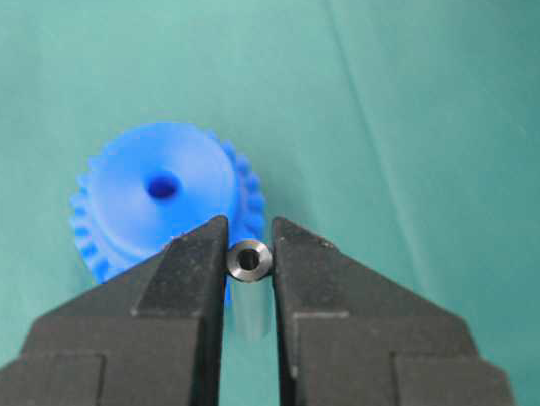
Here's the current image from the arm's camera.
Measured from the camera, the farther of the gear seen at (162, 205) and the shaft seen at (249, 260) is the gear.
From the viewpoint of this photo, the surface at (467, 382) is 8.0 cm away.
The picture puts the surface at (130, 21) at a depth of 35.1 cm.
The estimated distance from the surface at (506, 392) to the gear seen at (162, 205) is 18.5 cm.
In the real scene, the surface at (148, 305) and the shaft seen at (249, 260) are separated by 5.1 cm, point to point.
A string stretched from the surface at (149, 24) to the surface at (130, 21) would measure 1.1 cm.
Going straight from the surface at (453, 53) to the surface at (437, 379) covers 29.4 cm.
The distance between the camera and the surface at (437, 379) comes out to 8.1 cm.
